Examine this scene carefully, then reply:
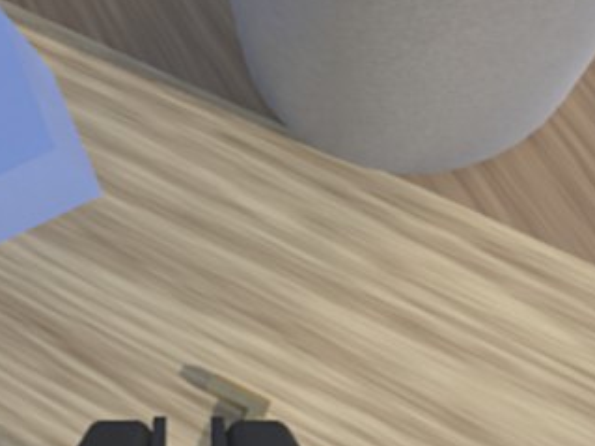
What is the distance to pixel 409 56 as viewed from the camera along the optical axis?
0.443 feet

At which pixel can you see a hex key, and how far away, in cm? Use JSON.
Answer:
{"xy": [249, 409], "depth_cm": 18.4}

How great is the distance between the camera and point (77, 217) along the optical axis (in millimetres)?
199

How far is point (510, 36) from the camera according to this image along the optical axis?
129 mm

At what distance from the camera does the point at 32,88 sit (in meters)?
0.170

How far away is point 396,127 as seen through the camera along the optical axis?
0.552 ft

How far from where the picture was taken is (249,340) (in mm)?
192

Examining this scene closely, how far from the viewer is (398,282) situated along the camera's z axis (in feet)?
0.633

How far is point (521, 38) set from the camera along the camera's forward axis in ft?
0.428

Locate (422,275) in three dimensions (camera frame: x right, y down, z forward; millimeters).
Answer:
(27, 11, 193)
